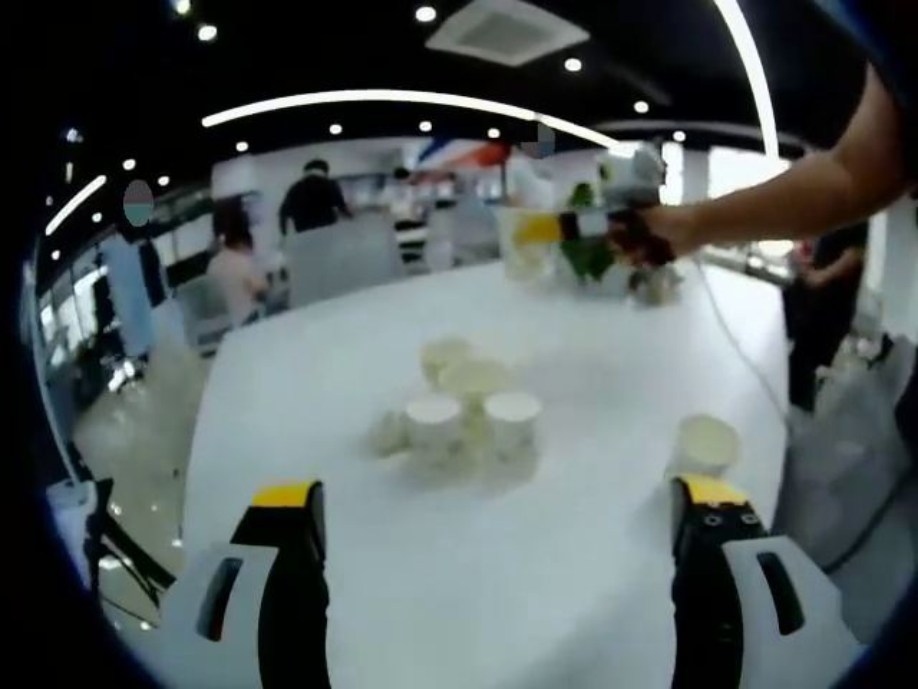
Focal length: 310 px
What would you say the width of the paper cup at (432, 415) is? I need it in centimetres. About 5.0 centimetres.
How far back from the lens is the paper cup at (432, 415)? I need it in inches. About 10.6 inches.
